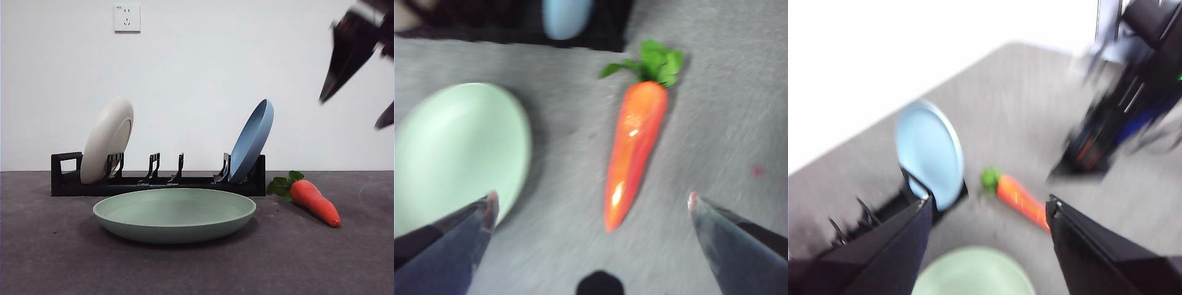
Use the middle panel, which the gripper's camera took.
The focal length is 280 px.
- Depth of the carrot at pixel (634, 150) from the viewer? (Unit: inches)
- approx. 9.8in
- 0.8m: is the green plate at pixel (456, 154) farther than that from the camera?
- no
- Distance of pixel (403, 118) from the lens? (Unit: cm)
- approx. 39.4cm
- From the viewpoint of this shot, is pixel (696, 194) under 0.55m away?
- yes
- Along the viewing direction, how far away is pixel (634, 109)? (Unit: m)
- approx. 0.254m
